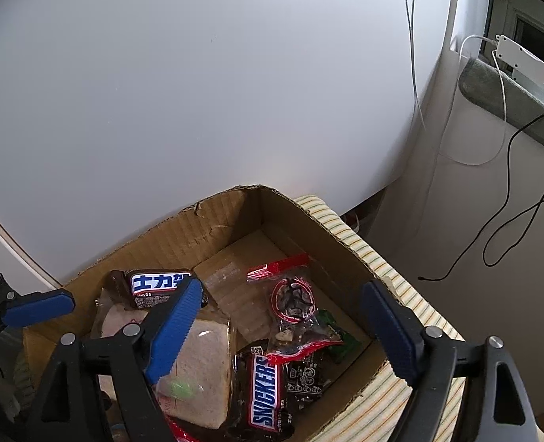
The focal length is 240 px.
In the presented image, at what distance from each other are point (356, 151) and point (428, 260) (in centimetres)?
38.0

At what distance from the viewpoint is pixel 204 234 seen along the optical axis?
20.6 centimetres

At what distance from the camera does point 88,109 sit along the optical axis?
0.110m

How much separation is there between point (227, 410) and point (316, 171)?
0.273 meters

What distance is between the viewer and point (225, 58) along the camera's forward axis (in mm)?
145

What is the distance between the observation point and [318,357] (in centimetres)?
15.1

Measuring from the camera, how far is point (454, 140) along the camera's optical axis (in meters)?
0.345

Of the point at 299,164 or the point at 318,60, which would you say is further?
the point at 299,164

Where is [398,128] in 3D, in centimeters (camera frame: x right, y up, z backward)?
(21.5, 15.7, -35.5)

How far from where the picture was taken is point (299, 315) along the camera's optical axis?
0.156 metres

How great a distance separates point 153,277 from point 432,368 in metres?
0.177

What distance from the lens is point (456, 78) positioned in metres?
0.276

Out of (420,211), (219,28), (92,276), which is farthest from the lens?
(420,211)

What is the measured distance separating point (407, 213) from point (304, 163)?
0.384 meters

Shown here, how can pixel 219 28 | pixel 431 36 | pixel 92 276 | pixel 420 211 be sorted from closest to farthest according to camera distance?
pixel 219 28
pixel 92 276
pixel 431 36
pixel 420 211

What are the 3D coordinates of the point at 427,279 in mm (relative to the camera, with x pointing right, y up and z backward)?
(401, -156, -527)

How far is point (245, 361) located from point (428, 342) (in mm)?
125

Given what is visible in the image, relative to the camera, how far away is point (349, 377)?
5.17 inches

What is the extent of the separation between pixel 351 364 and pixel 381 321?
0.323 ft

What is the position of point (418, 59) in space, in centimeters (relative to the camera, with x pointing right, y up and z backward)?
(22.0, 24.4, -25.8)

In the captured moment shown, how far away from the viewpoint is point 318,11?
0.483ft

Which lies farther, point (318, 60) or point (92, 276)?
point (318, 60)
